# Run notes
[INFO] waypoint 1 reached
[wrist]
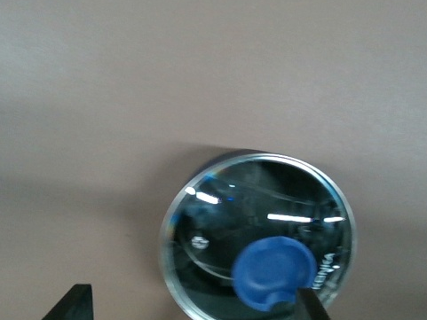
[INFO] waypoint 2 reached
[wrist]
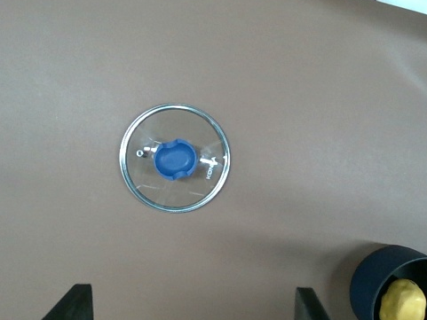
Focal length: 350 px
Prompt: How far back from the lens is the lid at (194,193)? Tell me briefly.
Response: The lid at (194,193) sits about 21.8 inches away.

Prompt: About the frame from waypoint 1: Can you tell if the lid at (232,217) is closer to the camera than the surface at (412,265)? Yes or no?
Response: yes

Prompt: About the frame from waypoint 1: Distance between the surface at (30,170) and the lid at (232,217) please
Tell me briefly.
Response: About 8.5 inches, straight-line.

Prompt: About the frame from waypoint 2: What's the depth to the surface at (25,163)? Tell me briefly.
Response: 20.9 inches.

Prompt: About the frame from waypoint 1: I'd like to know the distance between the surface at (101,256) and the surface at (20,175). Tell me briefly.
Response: About 4.7 inches apart.

